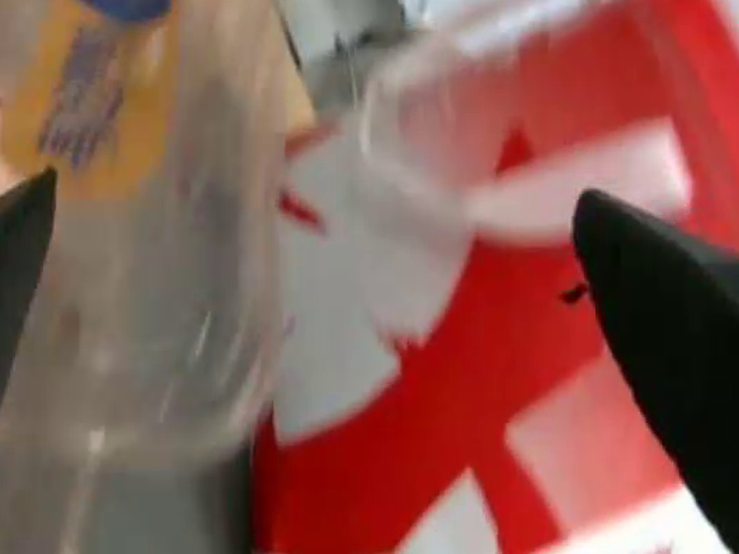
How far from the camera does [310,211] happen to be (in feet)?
1.425

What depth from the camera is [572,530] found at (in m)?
0.325

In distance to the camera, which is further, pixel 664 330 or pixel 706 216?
pixel 706 216

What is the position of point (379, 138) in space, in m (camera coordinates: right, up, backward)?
(0.004, 0.056, -0.364)

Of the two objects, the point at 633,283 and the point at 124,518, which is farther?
the point at 124,518

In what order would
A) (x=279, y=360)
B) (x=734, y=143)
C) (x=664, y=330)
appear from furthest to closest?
(x=279, y=360) > (x=734, y=143) > (x=664, y=330)

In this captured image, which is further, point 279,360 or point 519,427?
point 279,360

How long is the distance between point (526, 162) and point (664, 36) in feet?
0.236

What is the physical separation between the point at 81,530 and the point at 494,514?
0.182m

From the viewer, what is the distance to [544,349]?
0.320 metres

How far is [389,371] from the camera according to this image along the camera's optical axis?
344 millimetres

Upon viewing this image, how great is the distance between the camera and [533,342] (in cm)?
32.2

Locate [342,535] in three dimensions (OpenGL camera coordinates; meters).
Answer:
(-0.015, -0.093, -0.336)

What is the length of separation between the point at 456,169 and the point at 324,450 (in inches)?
5.08

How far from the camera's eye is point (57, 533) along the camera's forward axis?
0.729 ft

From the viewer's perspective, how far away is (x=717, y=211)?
1.012 feet

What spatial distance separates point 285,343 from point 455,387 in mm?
110

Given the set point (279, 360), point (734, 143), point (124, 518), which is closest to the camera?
point (124, 518)

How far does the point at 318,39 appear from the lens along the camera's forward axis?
346.5 centimetres

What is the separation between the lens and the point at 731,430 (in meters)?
0.100

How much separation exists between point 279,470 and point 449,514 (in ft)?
0.287

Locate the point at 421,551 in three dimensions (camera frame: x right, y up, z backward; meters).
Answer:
(0.023, -0.095, -0.329)
